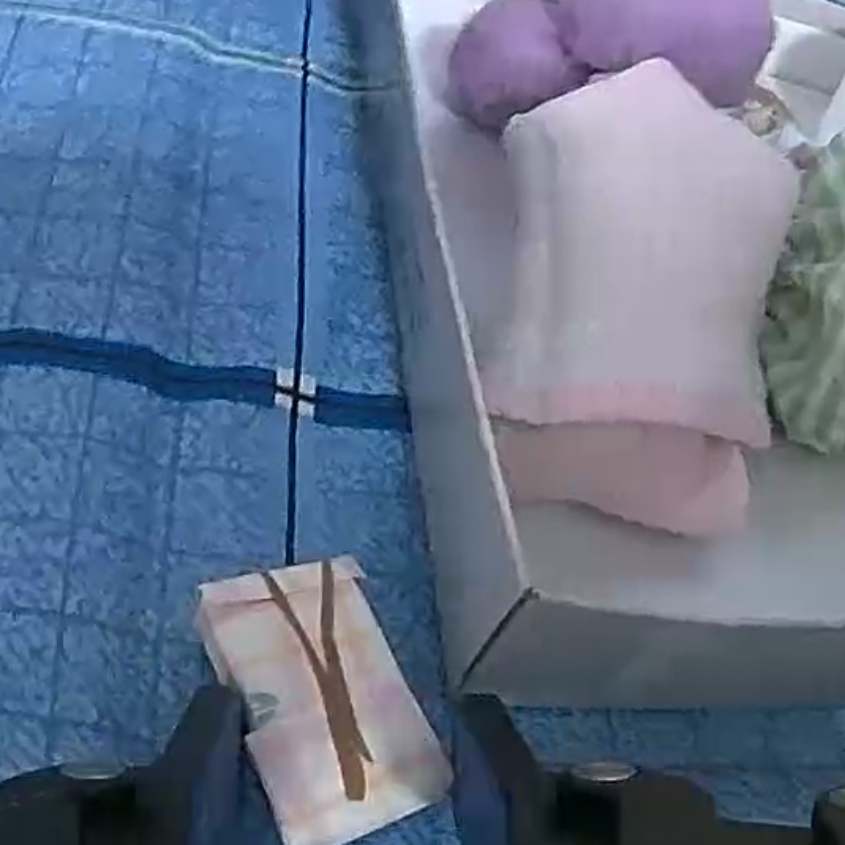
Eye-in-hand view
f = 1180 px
Q1. If the image were mirrored left to right before planning, on which side, right or left, would the white box at column 561, row 605 appear?
A1. Left.

Q2. If the white box at column 561, row 605 were nudged away from the picture's centre line, which way would it travel, left or right?
A2. Right.

